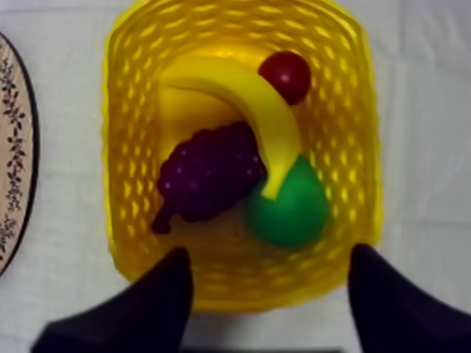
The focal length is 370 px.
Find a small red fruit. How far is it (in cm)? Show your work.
Position in the image: (285, 74)
Opposite edges: (270, 55), (306, 92)
Size in the image = √((306 - 270)² + (92 - 55)²) = 52 px
True size ≈ 4.5 cm
Distance from the camera = focal length × true size / size in the image = 370 × 4.5 / 52 = 32.0 cm
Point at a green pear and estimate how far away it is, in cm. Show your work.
Position in the image: (289, 211)
Opposite edges: (258, 238), (322, 187)
Size in the image = √((322 - 258)² + (238 - 187)²) = 82 px
True size ≈ 6.4 cm
Distance from the camera = focal length × true size / size in the image = 370 × 6.4 / 82 = 28.9 cm
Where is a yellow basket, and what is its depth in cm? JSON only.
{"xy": [123, 141], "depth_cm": 22.8}
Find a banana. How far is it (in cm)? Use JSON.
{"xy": [250, 98], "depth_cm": 26.6}
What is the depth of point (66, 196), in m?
0.288
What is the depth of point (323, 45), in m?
0.280
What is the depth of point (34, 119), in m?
0.272
